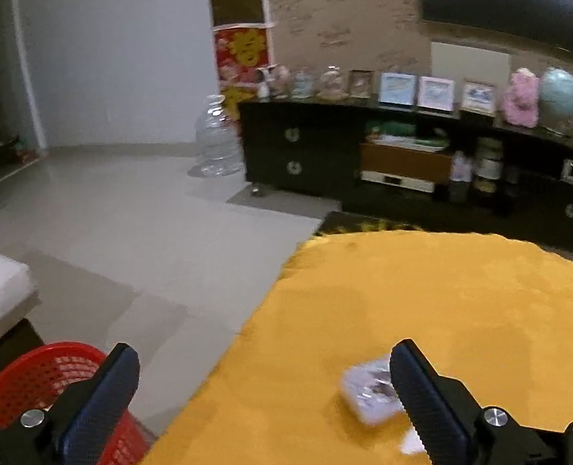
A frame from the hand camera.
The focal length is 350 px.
From the viewpoint of this shot, is the spot at pixel (x=292, y=65) under 80cm away?
no

From the viewpoint of this shot, is the spot at pixel (x=263, y=170) under 300cm away?
yes

From the viewpoint of this shot, is the spot at pixel (x=58, y=13) under 500cm away?
yes

From the viewpoint of this shot, is the spot at pixel (x=471, y=182) under 90cm away?
no

From the viewpoint of this shot, is the spot at pixel (x=497, y=298) under 30cm away?
no

From the viewpoint of this shot, is the spot at pixel (x=82, y=425) under 3cm away?
no

Please give distance of the spot at pixel (x=263, y=170) from the spot at pixel (x=471, y=182). In centimetres, please.
90

